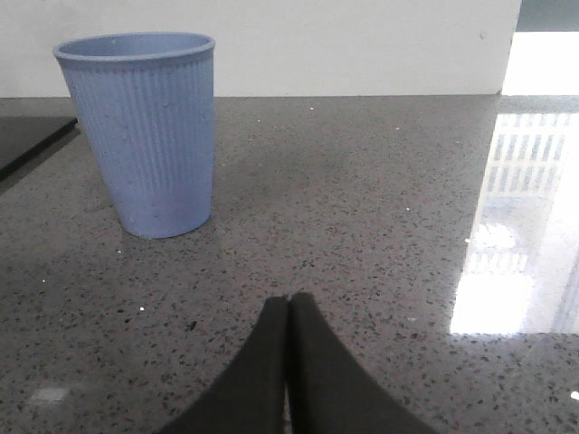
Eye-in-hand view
Point [272, 337] vs point [143, 231], which is nearer the lens? Return JSON.
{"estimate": "point [272, 337]"}
Could you estimate how far point [136, 216] is from the camera? Measure in cm. No need to be exact. Return JSON.
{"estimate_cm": 26}
What's the distance from my viewpoint to point [223, 256]? Measure in cm. No need to be exact. Return JSON.
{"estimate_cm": 25}
Depth to point [388, 64], please. Measure in cm. No need to be exact. Return JSON.
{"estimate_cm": 52}
Checking: how far is point [340, 401] from my camera right now? Measure in cm. No need to be exact. Return JSON.
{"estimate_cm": 7}
